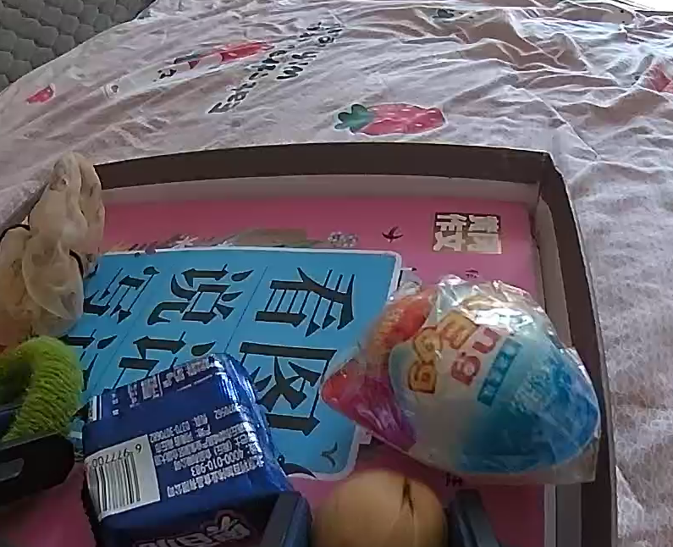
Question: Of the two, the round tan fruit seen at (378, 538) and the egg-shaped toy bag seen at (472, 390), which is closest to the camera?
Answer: round tan fruit

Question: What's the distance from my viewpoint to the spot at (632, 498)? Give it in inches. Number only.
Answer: 5.1

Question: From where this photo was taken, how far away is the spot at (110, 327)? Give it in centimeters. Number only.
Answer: 22.0

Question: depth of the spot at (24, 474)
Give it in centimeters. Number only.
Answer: 13.3

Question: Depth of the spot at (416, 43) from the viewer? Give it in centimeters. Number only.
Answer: 50.3

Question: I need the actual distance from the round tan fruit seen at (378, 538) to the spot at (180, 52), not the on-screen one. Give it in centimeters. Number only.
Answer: 60.9

